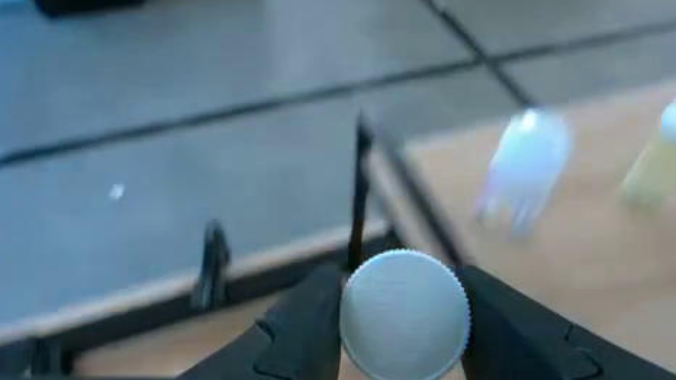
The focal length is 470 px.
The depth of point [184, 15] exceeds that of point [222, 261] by 1.86 meters.
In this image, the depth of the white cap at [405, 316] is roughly 0.09 meters.
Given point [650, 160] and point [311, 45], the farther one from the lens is point [311, 45].
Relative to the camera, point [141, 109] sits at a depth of 1.79 meters.
